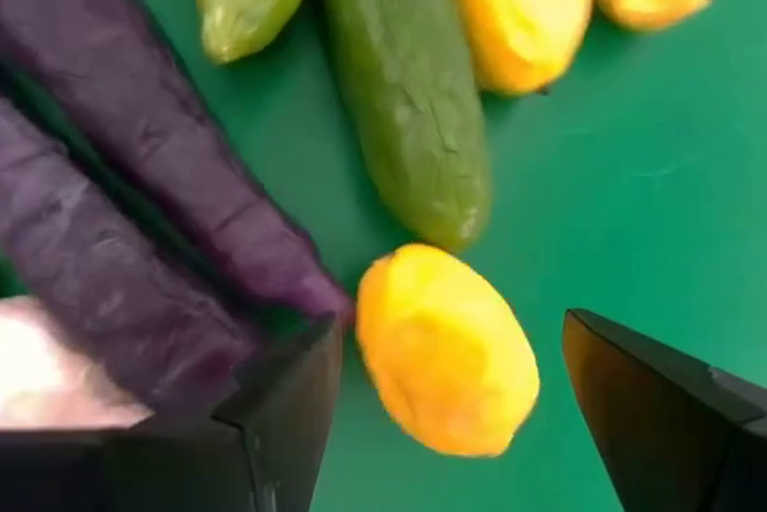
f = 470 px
The lateral correction needed for the eggplants seen at (114,258) is to the left.
The eggplants seen at (114,258) lies ahead of the gripper tips, along the gripper axis, by 2.0 cm.
For the arm to point straight at the eggplants seen at (114,258), its up/down shift in the gripper's own frame is 1.2 cm up.
